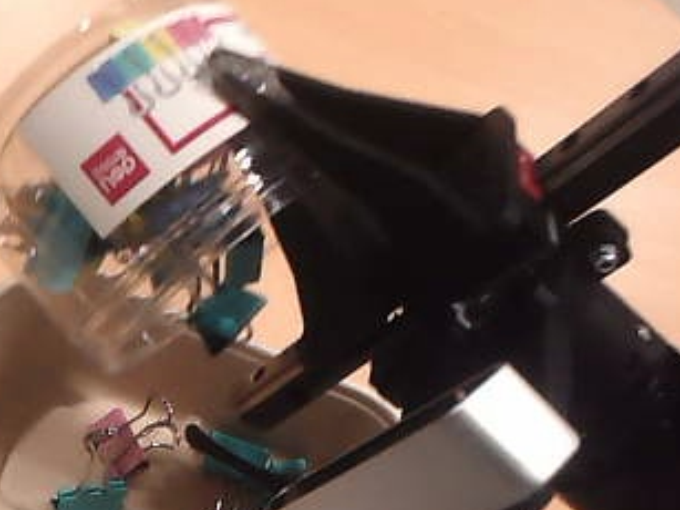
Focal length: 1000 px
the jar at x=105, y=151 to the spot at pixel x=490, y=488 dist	13cm
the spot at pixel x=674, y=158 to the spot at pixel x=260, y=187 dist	46cm
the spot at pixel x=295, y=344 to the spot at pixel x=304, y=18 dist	36cm
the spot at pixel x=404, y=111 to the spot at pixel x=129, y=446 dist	19cm
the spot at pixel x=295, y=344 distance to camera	30cm
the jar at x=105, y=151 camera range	25cm
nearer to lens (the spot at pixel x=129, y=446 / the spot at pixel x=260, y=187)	The spot at pixel x=260, y=187
